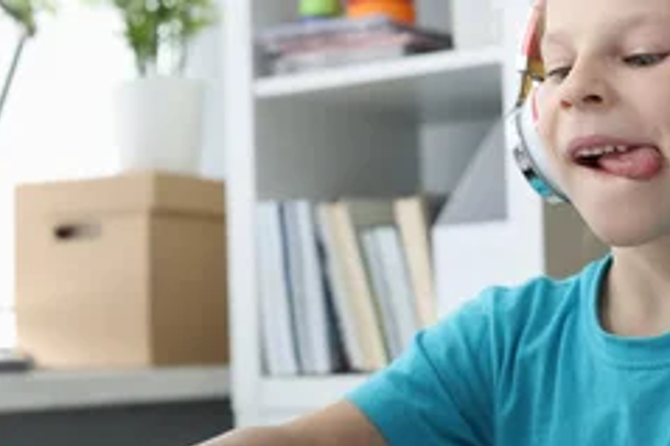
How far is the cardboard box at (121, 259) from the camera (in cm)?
212.1
